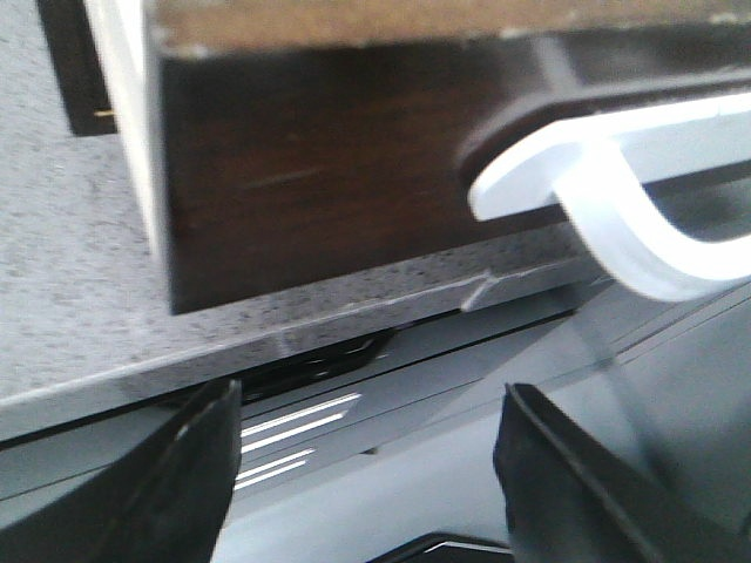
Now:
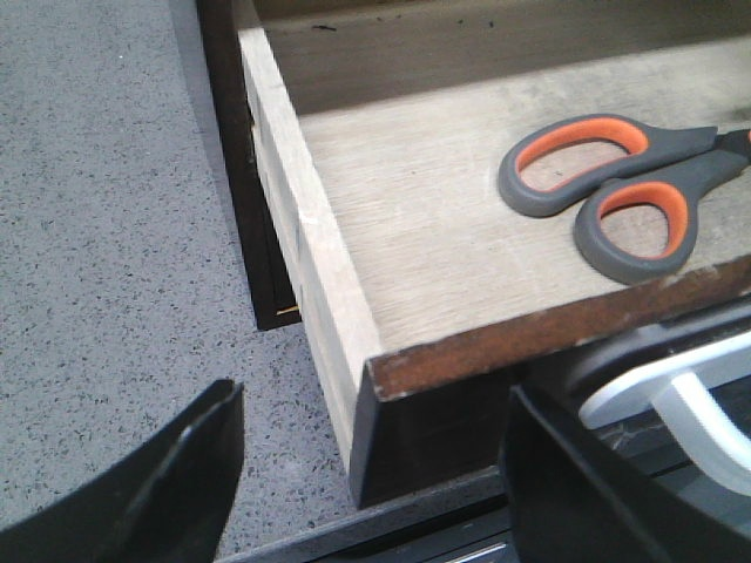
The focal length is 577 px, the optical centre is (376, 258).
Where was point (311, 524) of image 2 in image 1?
[134, 359]
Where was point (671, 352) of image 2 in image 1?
[595, 112]
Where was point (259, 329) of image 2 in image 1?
[78, 133]
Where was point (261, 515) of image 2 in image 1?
[69, 347]
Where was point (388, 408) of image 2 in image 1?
[184, 81]
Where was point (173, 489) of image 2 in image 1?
on the gripper
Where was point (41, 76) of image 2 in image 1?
out of view
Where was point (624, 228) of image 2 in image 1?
hidden
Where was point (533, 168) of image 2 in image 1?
out of view
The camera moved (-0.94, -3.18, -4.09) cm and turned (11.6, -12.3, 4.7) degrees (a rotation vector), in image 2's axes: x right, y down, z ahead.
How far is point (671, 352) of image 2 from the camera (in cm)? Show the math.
In image 1: (595, 112)
Lens distortion: small
With the camera's turn undone = (595, 112) rotated by (-11.6, 12.3, -4.7) degrees = (731, 199)
Disparity in y = 199 - 352 = -153 px
Pixels from centre = 199 - 258 = -59 px
Depth = (focal length * move down - pixels from centre * move ahead) / disparity = (577 * (-3.18) - (-59) * (-4.09)) / (-153) = (-1834.86 - 241.31) / (-153) = -2076.17 / (-153) = 13.6 cm
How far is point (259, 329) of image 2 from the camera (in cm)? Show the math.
In image 1: (78, 133)
Lens distortion: small
With the camera's turn undone = (78, 133) rotated by (-11.6, 12.3, -4.7) degrees = (222, 275)
Disparity in y = 275 - 329 = -54 px
Pixels from centre = 275 - 258 = 17 px
Depth = (focal length * move down - pixels from centre * move ahead) / disparity = (577 * (-3.18) - 17 * (-4.09)) / (-54) = (-1834.86 - (-69.53)) / (-54) = -1765.33 / (-54) = 32.7 cm
